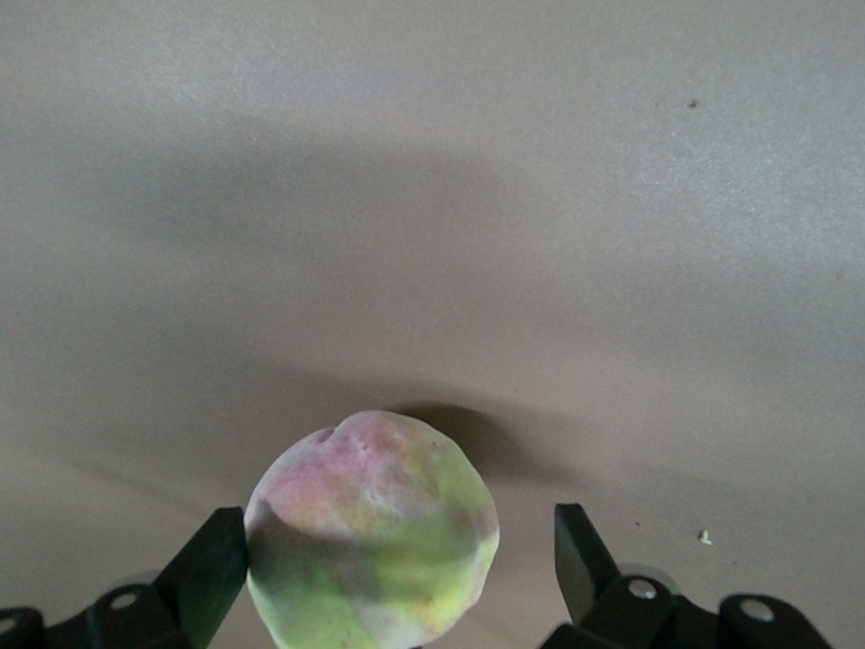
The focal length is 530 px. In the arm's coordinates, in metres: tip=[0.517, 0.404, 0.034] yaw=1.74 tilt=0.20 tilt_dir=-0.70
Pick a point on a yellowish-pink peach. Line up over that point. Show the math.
Yellowish-pink peach: pixel (372, 533)
Spot straight below the gripper: (401, 517)
Offset right in the image ≈ -0.001 m
Offset up in the image ≈ 0.014 m, after correcting for the viewing angle (in raw pixels, the point is below the landing spot)
Image right, in the arm's axes = (cos(yaw), sin(yaw)) = (cos(1.74), sin(1.74)) = (-0.168, 0.986)
Image up, in the arm's axes = (-sin(yaw), cos(yaw)) = (-0.986, -0.168)
Move = offset right × image right + offset up × image up = -0.001 × (-0.168, 0.986) + 0.014 × (-0.986, -0.168) = (-0.014, -0.003) m
Target = tip + move = (0.517, 0.404) + (-0.014, -0.003) = (0.503, 0.401) m
Length of the move = √((-0.014)² + (-0.003)²) = 0.014 m
Already lined up (within 0.02 m)? 0.014 < 0.02, so yes
